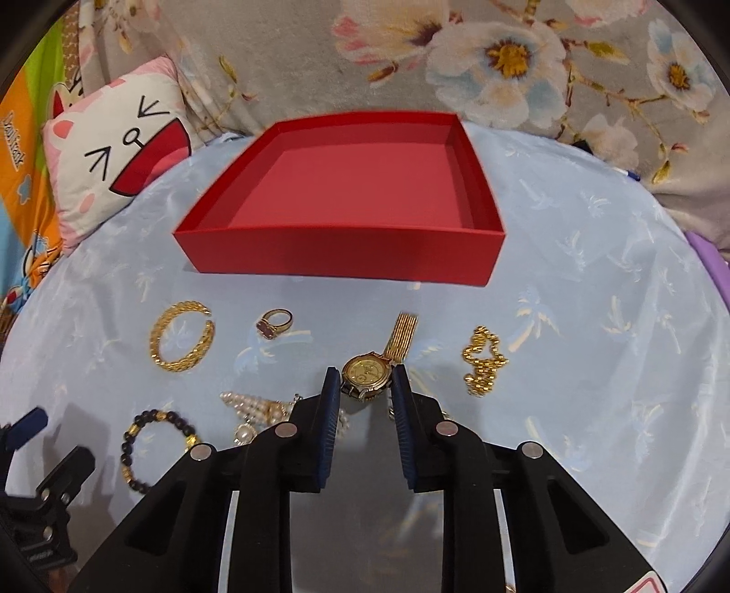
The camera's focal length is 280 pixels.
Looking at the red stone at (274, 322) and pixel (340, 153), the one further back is pixel (340, 153).
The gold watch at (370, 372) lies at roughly 12.9cm from the camera.
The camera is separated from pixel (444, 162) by 28.9cm.
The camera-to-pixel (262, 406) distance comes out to 12.9cm.
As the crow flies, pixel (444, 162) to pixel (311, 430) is 31.3cm.
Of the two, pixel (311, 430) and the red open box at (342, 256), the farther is the red open box at (342, 256).
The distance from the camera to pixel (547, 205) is 23.8cm.
